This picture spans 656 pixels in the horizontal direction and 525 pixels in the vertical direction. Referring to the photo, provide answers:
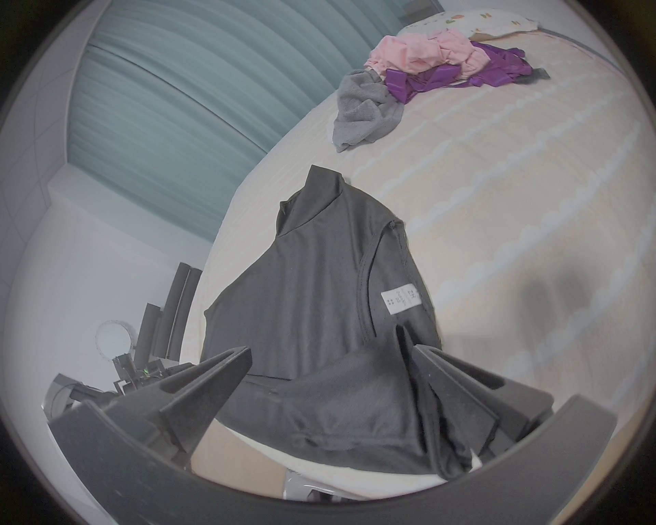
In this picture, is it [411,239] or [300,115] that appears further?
[300,115]

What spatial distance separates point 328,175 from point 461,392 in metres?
0.31

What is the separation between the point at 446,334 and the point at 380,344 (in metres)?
0.06

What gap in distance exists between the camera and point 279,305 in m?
0.27

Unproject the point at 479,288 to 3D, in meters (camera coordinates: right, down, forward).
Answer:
(0.121, 0.020, 0.115)

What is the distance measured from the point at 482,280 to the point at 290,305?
0.749 feet

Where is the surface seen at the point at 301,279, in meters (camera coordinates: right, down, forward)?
(-0.039, 0.024, 0.257)

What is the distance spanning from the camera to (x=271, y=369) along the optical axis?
0.22 m

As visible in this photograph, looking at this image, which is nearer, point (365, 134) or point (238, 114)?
point (365, 134)

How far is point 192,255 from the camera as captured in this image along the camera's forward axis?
2119 millimetres

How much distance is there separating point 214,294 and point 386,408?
24.99 inches

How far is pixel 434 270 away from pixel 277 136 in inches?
63.68

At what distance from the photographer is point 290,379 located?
19.1 cm

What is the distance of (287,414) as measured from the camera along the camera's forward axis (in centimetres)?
16.8

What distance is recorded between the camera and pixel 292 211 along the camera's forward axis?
1.091 ft

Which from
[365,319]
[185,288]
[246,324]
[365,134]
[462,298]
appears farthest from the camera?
[185,288]

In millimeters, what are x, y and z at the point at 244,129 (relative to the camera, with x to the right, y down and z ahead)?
(-687, -1100, 1171)

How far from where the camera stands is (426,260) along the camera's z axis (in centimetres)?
15.4

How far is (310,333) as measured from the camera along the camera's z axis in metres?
0.20

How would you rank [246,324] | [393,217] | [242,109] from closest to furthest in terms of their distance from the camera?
[393,217]
[246,324]
[242,109]

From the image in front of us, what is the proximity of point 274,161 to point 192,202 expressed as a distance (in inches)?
65.44

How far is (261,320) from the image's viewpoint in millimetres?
285
